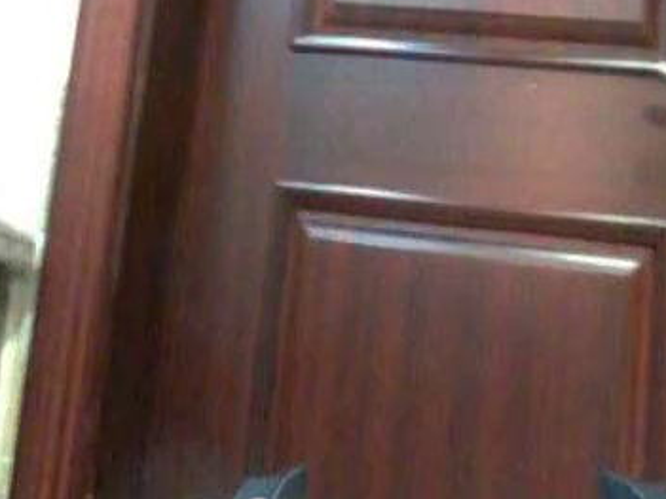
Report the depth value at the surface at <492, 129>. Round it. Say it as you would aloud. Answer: twenty-six inches
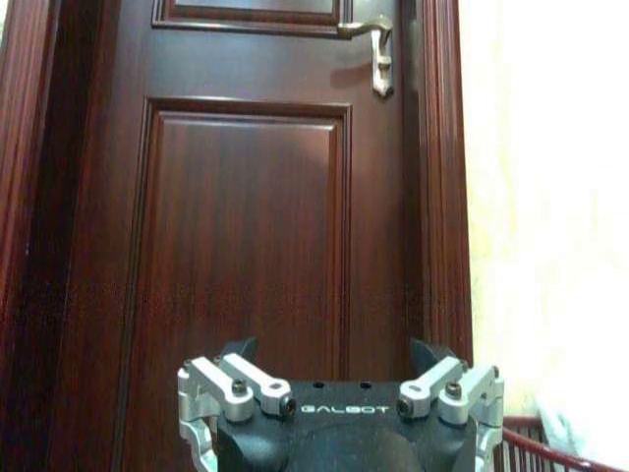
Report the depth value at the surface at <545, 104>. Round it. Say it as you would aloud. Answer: twenty-four inches
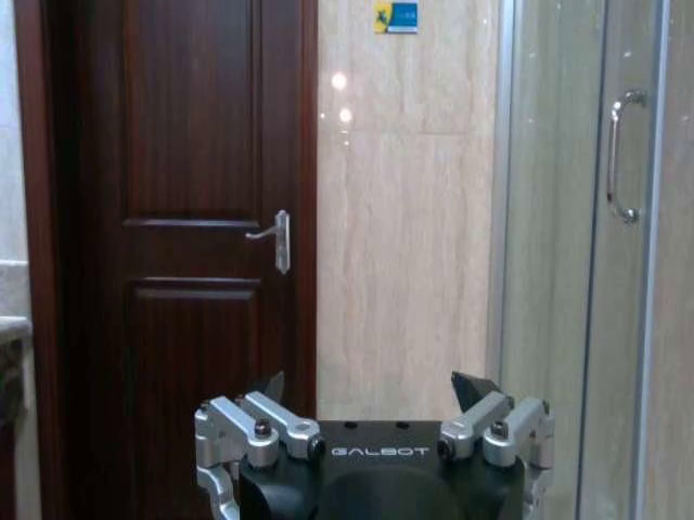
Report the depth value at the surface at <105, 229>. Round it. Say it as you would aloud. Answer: forty-three inches
